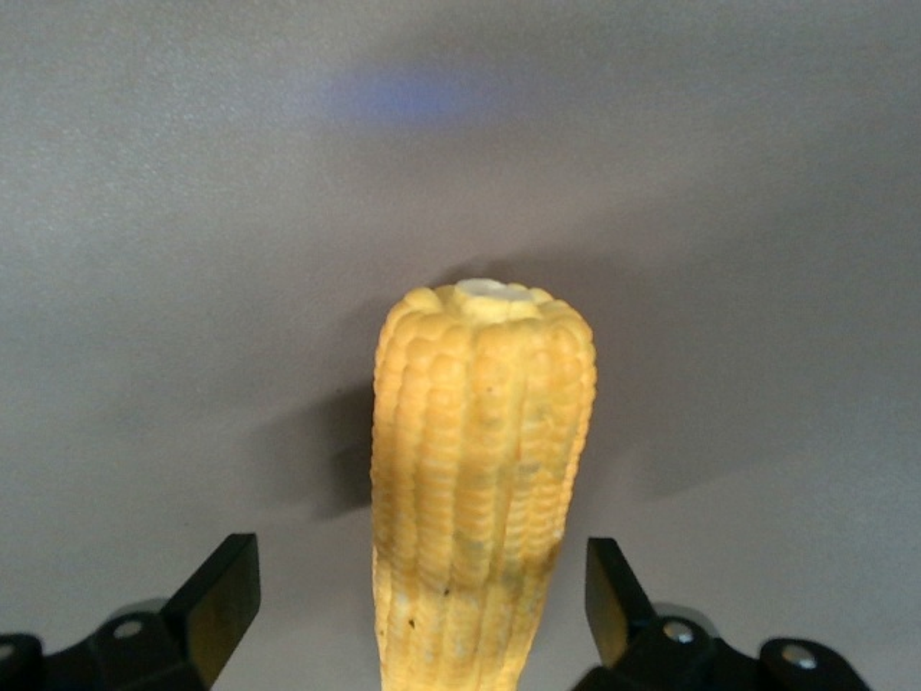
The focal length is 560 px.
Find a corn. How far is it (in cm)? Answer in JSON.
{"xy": [484, 363], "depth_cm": 11.4}
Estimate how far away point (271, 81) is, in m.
0.13
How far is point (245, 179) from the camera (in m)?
0.13
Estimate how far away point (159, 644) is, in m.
0.10
